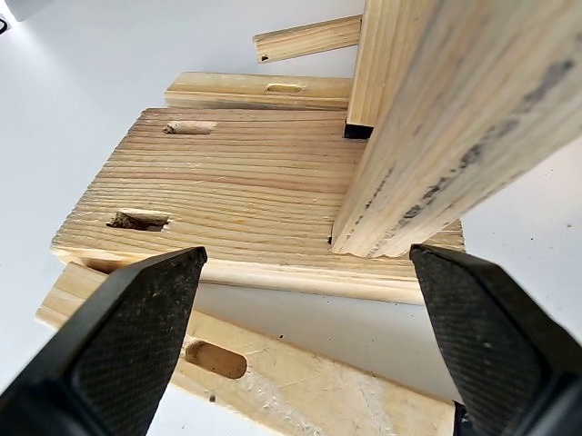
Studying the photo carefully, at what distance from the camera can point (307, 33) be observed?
0.27 m

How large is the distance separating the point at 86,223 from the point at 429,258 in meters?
0.18

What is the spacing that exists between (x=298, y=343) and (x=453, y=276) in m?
0.09

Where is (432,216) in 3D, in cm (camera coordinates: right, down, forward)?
(4.3, -0.6, 8.9)

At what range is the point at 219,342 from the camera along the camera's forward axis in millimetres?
132

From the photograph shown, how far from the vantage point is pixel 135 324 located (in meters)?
0.06

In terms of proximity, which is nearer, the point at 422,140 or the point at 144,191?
the point at 422,140

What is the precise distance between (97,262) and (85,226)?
0.87 inches

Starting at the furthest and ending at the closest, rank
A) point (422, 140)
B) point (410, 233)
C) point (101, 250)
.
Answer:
point (101, 250) > point (410, 233) > point (422, 140)

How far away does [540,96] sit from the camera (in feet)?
0.17

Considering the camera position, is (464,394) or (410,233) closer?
(464,394)

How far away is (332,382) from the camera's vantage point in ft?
0.38

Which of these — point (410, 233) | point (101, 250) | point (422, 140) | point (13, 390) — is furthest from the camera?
point (101, 250)

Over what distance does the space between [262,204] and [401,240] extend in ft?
0.26

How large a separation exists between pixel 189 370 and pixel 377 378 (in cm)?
8.4

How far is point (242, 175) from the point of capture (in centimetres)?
16.7

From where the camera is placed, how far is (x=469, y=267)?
0.07m

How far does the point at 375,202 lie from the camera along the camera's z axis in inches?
3.59

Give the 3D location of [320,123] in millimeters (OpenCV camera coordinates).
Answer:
(15, -76, 187)

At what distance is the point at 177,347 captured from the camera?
0.258 ft

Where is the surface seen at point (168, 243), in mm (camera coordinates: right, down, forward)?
(-69, 5, 146)

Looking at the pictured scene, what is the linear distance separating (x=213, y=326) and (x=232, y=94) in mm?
191

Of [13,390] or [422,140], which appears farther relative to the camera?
[422,140]
